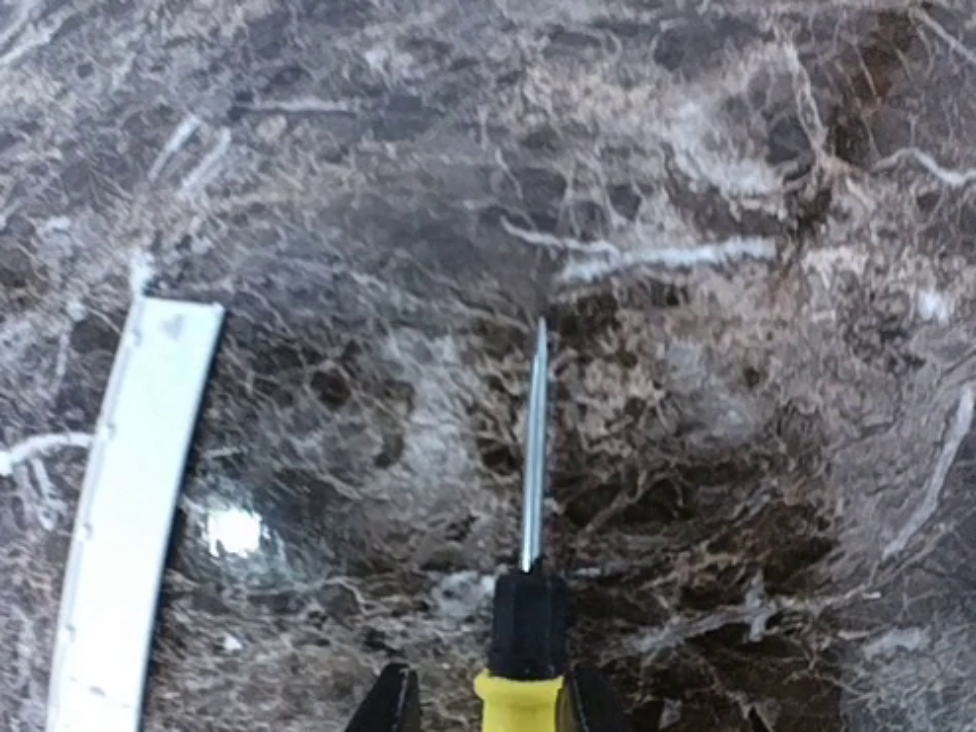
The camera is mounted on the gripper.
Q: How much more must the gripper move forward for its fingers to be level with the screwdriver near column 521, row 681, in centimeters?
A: That'd be 0.5 centimeters.
